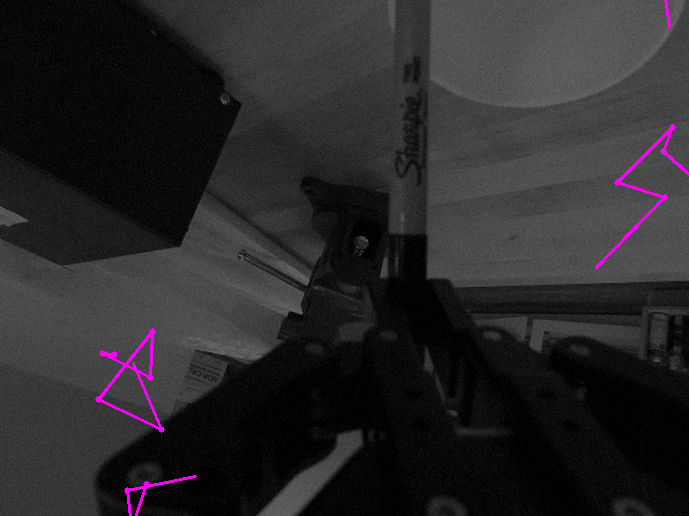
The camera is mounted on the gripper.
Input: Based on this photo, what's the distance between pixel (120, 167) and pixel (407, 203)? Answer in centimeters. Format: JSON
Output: {"result_cm": 25.6}
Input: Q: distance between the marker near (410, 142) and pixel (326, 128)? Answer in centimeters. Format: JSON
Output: {"result_cm": 30.4}
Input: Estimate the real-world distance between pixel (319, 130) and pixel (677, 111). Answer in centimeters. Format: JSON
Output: {"result_cm": 25.8}
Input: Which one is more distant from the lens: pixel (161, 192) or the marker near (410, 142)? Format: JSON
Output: {"result": "pixel (161, 192)"}
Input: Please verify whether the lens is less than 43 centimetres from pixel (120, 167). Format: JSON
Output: {"result": true}
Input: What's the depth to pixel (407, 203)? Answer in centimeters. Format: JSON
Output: {"result_cm": 16.2}
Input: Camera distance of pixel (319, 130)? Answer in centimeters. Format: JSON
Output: {"result_cm": 45.9}
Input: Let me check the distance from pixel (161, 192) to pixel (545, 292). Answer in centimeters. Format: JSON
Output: {"result_cm": 274.1}
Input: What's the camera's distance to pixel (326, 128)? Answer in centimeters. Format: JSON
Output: {"result_cm": 45.4}
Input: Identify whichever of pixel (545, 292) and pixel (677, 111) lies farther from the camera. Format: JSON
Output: {"result": "pixel (545, 292)"}
